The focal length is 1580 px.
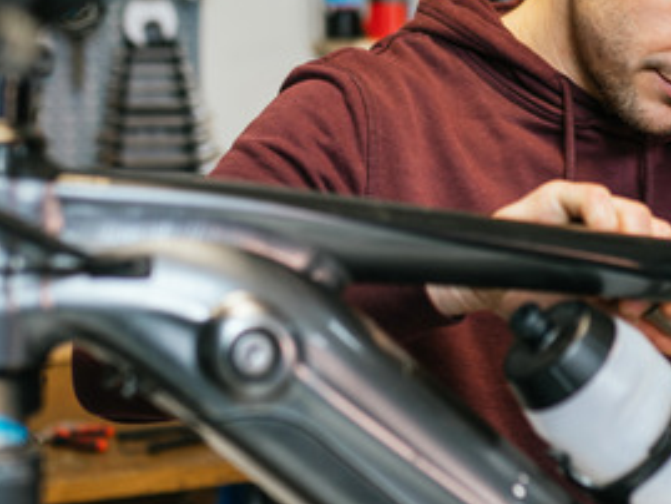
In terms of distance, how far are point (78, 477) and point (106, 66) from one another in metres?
0.89

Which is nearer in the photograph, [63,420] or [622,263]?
[622,263]

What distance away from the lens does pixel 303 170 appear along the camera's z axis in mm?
1202

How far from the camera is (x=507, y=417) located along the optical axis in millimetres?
1288

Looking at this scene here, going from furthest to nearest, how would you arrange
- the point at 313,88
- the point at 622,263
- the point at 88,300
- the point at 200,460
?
the point at 200,460, the point at 313,88, the point at 622,263, the point at 88,300

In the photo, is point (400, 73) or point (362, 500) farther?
point (400, 73)

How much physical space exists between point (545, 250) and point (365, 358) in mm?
113

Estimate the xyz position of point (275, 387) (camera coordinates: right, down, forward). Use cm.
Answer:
(-2, 6, 67)

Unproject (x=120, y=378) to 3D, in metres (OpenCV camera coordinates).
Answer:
(-0.09, 0.05, 0.69)

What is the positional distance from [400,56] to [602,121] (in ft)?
0.62

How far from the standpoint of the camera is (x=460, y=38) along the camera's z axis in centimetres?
140

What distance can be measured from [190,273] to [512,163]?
0.74m

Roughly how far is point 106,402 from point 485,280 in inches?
16.0

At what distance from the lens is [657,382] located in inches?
28.6

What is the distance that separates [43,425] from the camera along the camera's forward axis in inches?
102

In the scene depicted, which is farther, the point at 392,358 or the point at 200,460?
the point at 200,460

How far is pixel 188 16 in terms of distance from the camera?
302 centimetres

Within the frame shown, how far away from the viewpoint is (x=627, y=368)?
712 millimetres

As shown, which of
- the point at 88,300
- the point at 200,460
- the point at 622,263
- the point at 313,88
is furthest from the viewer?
the point at 200,460

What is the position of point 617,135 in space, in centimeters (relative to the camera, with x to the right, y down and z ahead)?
(25, -10, 139)

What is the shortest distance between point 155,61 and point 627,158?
65.2 inches

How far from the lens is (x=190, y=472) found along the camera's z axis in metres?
2.42

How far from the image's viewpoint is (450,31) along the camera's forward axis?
4.62ft
